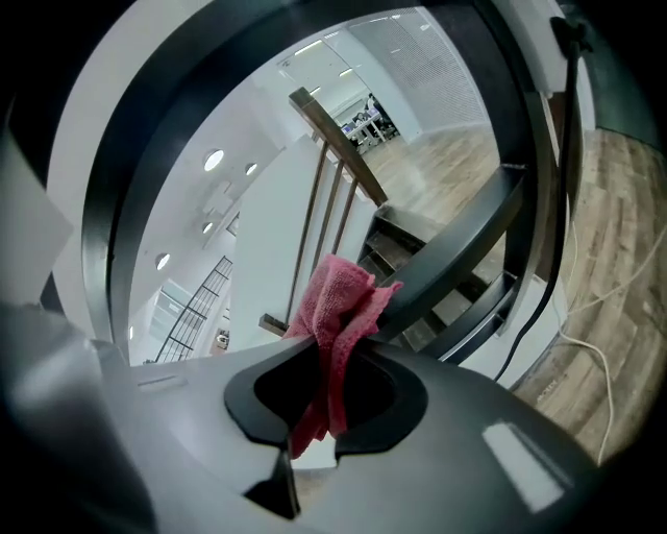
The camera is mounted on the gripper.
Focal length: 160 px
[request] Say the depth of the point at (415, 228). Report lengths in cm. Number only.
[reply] 91.3
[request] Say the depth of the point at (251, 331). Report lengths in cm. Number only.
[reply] 189.6
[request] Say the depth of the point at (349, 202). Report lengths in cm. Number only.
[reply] 135.3
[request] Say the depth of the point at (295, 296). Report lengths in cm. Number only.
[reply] 174.2
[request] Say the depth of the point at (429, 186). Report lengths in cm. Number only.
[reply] 107.1
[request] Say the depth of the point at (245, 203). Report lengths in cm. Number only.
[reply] 123.0
